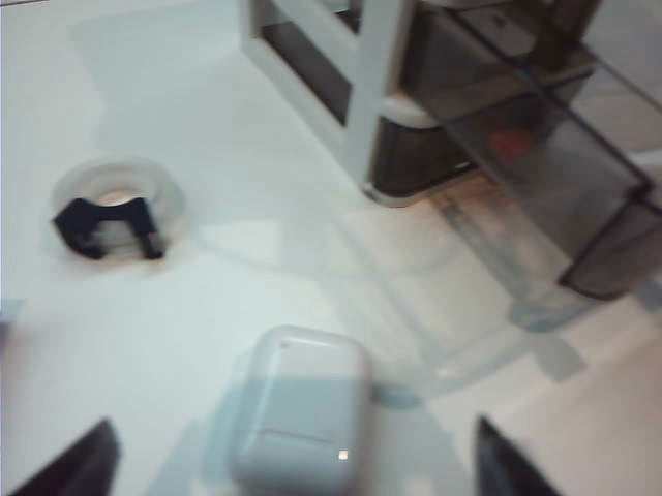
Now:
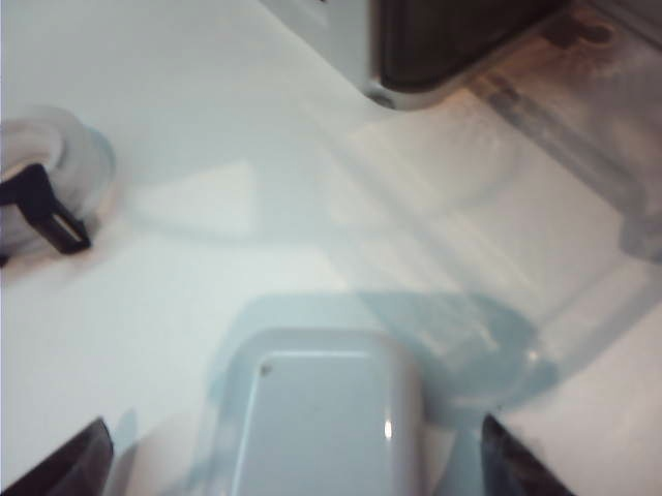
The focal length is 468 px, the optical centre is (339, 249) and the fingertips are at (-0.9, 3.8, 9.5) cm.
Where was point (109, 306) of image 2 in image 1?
[173, 297]
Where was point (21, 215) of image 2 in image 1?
[127, 228]
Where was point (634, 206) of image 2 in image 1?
[520, 294]
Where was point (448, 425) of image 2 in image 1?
[385, 404]
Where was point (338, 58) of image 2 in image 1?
[347, 164]
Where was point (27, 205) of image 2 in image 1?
[135, 223]
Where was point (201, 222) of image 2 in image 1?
[242, 253]
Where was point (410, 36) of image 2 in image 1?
[396, 164]
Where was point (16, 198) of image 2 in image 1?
[126, 217]
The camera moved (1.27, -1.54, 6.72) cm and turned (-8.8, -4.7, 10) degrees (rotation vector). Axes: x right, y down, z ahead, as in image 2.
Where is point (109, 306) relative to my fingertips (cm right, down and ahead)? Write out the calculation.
In image 1: (173, 297)
Lens distortion: small
Corrected for the turn = (173, 297) rotated by (8.8, 4.7, -10) degrees = (220, 249)
Shift in x = 220 − 109 = 111 px
Pixels from centre = 220 − 339 = -119 px
Depth = (focal length × move right − pixels from centre × move ahead) ÷ shift = (468 × 1.27 − (-119) × 6.72) ÷ 111 = (594.36 − (-799.68)) ÷ 111 = 1394.04 ÷ 111 = 12.6 cm
Right of the camera = (x − centre x) × depth ÷ focal length = (109 − 339) × 12.6 ÷ 468 = -6.2 cm
Down from the camera = (y − centre y) × depth ÷ focal length = (306 − 249) × 12.6 ÷ 468 = 1.5 cm
Offset = (right, down, depth) − fingertips = (-6.2, 1.5, 12.6) − (-0.9, 3.8, 9.5) = (-5.3, -2.3, 3.1) cm
Would the fingertips close on that exact spot? no
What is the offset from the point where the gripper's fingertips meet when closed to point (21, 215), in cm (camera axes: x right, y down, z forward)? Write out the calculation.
In image 1: (127, 228)
Lens distortion: small
Corrected for the turn = (127, 228) rotated by (8.8, 4.7, -10) degrees = (163, 191)
Shift in x = 163 − 21 = 142 px
Pixels from centre = 163 − 339 = -176 px
Depth = (focal length × move right − pixels from centre × move ahead) ÷ shift = (468 × 1.27 − (-176) × 6.72) ÷ 142 = (594.36 − (-1182.72)) ÷ 142 = 1777.08 ÷ 142 = 12.5 cm
Right of the camera = (x − centre x) × depth ÷ focal length = (21 − 339) × 12.5 ÷ 468 = -8.5 cm
Down from the camera = (y − centre y) × depth ÷ focal length = (215 − 249) × 12.5 ÷ 468 = -0.9 cm
Offset = (right, down, depth) − fingertips = (-8.5, -0.9, 12.5) − (-0.9, 3.8, 9.5) = (-7.6, -4.7, 3.0) cm
Would the fingertips close on that exact spot? no
